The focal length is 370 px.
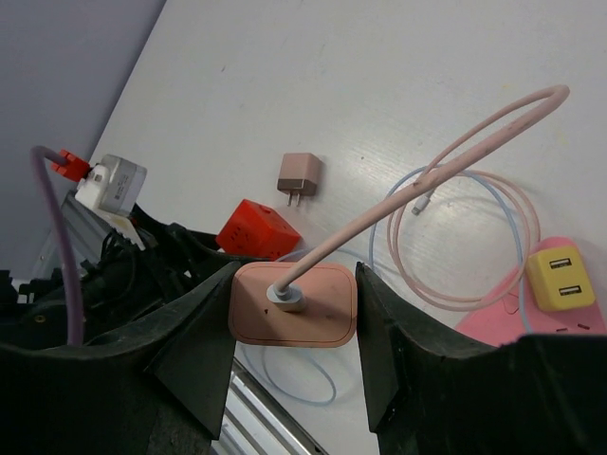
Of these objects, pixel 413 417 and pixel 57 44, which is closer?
pixel 413 417

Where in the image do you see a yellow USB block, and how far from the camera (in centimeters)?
(560, 275), 24.0 centimeters

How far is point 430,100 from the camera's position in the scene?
0.384m

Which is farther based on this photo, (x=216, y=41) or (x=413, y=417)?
(x=216, y=41)

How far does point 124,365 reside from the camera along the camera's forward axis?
0.057 metres

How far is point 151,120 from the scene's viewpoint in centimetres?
61.2

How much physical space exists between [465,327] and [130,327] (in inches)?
10.68

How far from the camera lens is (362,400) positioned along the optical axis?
1.206 ft

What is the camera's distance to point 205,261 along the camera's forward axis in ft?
1.041

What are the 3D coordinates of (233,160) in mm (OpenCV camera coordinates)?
(-105, -88, 506)

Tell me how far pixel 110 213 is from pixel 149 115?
0.394 m

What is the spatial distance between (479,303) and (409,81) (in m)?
0.239

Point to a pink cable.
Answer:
(449, 169)

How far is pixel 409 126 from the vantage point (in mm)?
391

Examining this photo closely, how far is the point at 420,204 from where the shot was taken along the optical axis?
37.1 cm

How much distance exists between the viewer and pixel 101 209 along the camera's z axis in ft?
0.913

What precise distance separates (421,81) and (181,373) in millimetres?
391

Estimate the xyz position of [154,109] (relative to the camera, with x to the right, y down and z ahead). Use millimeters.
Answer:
(-260, -192, 613)

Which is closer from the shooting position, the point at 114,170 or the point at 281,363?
the point at 114,170

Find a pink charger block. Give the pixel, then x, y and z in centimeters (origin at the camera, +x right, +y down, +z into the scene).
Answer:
(318,320), at (0.2, 3.0, 11.9)
